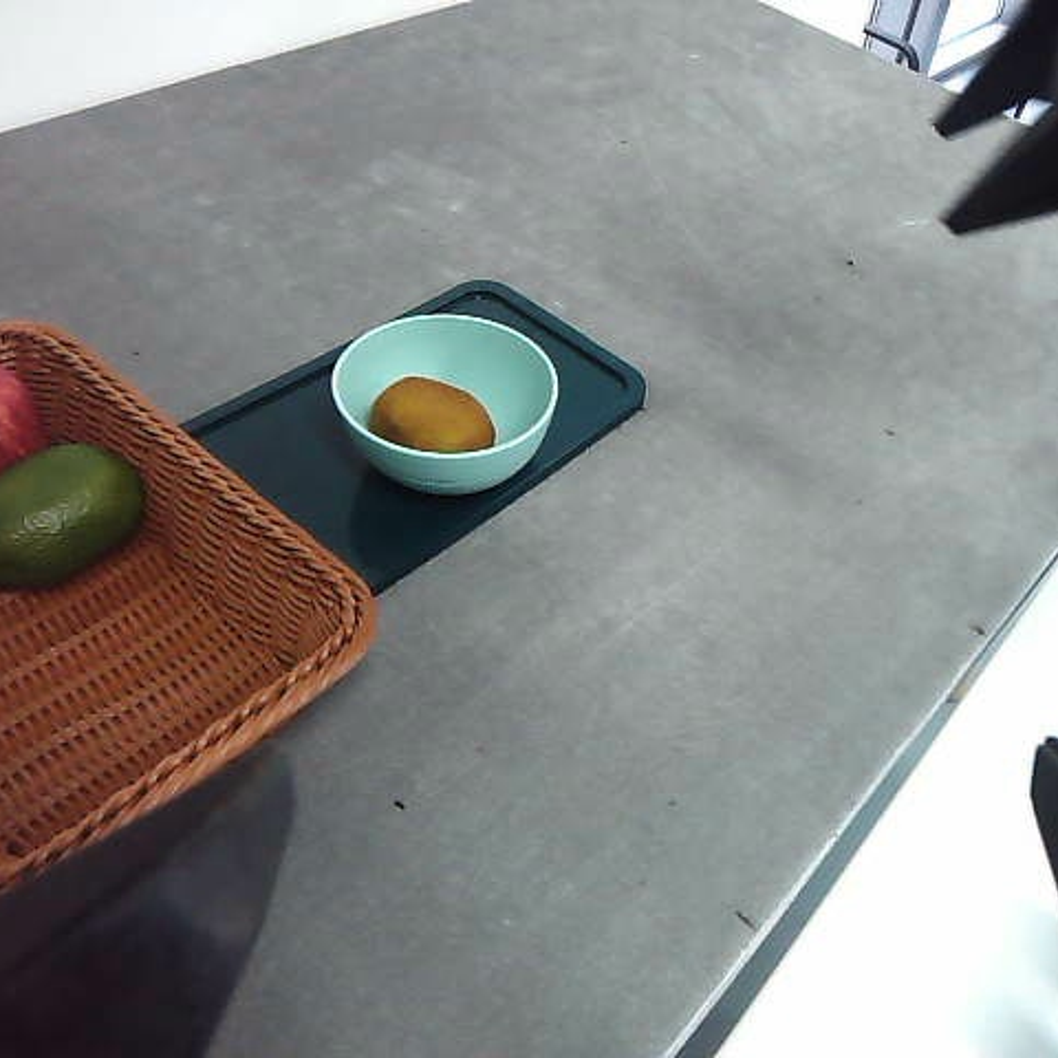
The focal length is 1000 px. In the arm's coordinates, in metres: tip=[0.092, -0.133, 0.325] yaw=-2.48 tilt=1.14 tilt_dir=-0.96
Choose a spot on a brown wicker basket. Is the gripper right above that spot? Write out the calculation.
Brown wicker basket: pixel (142, 638)
Where the gripper would land: below the picture
Offset right in the picture ≈ -0.216 m
Offset up in the picture ≈ 0.230 m
Picture right, in the arm's axes = (cos(yaw), sin(yaw)) = (cos(-2.48), sin(-2.48)) = (-0.789, -0.614)
Picture up, in the arm's axes = (-sin(yaw), cos(yaw)) = (0.614, -0.789)
Move = offset right × picture right + offset up × picture up = -0.216 × (-0.789, -0.614) + 0.230 × (0.614, -0.789) = (0.312, -0.049) m
New position = tip + move = (0.092, -0.133) + (0.312, -0.049) = (0.404, -0.182) m
Distance to move = √(0.312² + (-0.049)²) = 0.316 m
Lined up (within 0.02 m)? 0.316 ≥ 0.02, so no
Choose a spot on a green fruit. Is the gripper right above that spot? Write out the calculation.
Green fruit: pixel (45, 512)
Where the gripper would land: below the picture
Offset right in the picture ≈ -0.255 m
Offset up in the picture ≈ 0.260 m
Picture right, in the arm's axes = (cos(yaw), sin(yaw)) = (cos(-2.48), sin(-2.48)) = (-0.789, -0.614)
Picture up, in the arm's axes = (-sin(yaw), cos(yaw)) = (0.614, -0.789)
Move = offset right × picture right + offset up × picture up = -0.255 × (-0.789, -0.614) + 0.260 × (0.614, -0.789) = (0.361, -0.049) m
New position = tip + move = (0.092, -0.133) + (0.361, -0.049) = (0.453, -0.182) m
Distance to move = √(0.361² + (-0.049)²) = 0.364 m
Lined up (within 0.02 m)? 0.364 ≥ 0.02, so no
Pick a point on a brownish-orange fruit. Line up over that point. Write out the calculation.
Brownish-orange fruit: pixel (435, 415)
Where the gripper would land: below the picture
Offset right in the picture ≈ -0.099 m
Offset up in the picture ≈ 0.362 m
Picture right, in the arm's axes = (cos(yaw), sin(yaw)) = (cos(-2.48), sin(-2.48)) = (-0.789, -0.614)
Picture up, in the arm's axes = (-sin(yaw), cos(yaw)) = (0.614, -0.789)
Move = offset right × picture right + offset up × picture up = -0.099 × (-0.789, -0.614) + 0.362 × (0.614, -0.789) = (0.300, -0.225) m
New position = tip + move = (0.092, -0.133) + (0.300, -0.225) = (0.392, -0.358) m
Distance to move = √(0.300² + (-0.225)²) = 0.375 m
Lined up before moving (within 0.02 m)? 0.375 ≥ 0.02, so no
